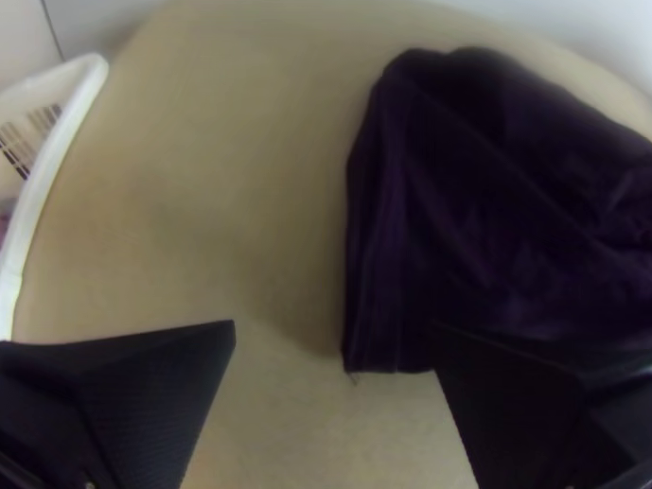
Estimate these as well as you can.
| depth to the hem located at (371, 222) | 16.5 centimetres. |
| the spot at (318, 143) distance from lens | 19.8 centimetres. |
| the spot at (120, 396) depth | 4.8 centimetres. |
